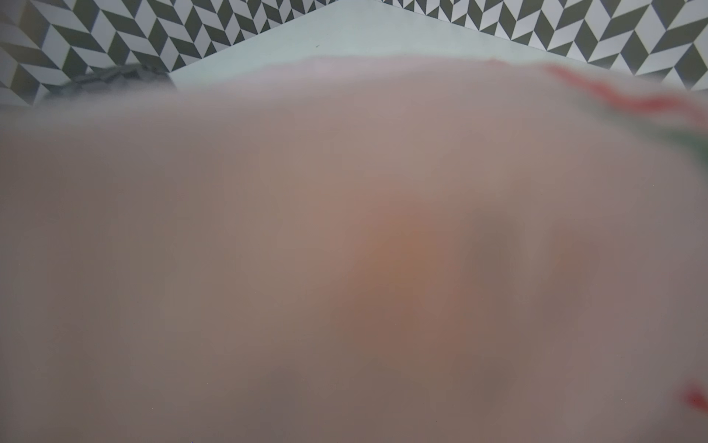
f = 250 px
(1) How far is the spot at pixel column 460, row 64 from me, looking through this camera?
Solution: 11.2 inches or so.
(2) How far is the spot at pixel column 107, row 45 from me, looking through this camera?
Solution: 13.0 inches or so.
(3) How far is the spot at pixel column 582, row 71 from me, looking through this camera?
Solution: 10.1 inches or so.
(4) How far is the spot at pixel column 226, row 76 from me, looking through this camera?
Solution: 12.9 inches or so.
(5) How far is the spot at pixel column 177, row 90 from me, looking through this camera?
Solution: 12.7 inches or so.
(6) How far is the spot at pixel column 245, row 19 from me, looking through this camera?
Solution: 15.7 inches or so.
